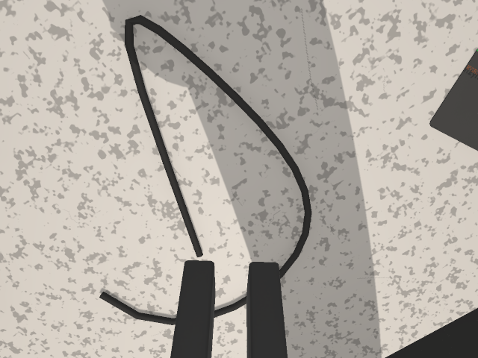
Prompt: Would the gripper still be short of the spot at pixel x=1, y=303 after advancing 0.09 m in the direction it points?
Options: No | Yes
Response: No

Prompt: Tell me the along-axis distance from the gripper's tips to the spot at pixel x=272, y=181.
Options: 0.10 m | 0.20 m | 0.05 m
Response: 0.10 m

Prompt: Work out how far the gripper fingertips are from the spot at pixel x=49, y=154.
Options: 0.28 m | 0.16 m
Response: 0.16 m

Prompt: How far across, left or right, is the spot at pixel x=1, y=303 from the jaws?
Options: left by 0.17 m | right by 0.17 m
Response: left by 0.17 m

